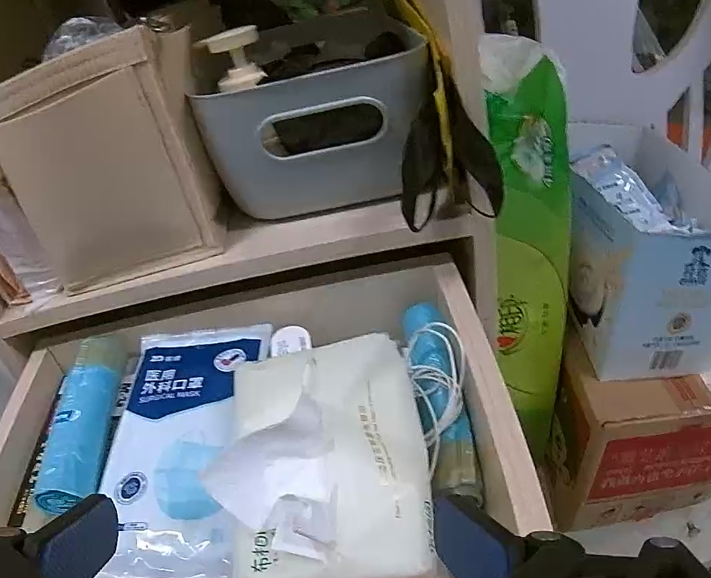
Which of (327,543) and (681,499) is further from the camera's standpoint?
(681,499)

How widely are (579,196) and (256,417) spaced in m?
0.425

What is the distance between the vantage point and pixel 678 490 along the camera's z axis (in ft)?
1.879

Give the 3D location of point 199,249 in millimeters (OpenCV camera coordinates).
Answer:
(-112, -30, 385)

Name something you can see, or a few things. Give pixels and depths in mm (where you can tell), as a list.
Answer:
- green tissue bag [528,248]: 498 mm
- cardboard box [664,462]: 536 mm
- pale blue carton [664,292]: 477 mm
- coiled white cable [439,388]

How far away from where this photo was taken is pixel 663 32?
0.603 meters

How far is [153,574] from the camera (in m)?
0.255

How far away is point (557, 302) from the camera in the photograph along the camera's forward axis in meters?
0.543

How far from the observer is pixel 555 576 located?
69 mm

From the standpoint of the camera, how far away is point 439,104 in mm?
321

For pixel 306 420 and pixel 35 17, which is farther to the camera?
pixel 35 17

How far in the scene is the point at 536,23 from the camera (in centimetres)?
59.8

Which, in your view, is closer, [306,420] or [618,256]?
[306,420]

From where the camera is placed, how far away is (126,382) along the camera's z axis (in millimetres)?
389

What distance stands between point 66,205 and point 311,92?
18.4cm

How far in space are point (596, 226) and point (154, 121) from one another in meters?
0.417

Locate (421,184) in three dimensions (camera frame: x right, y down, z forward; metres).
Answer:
(0.040, -0.063, 0.324)

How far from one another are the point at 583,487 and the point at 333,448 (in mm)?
438
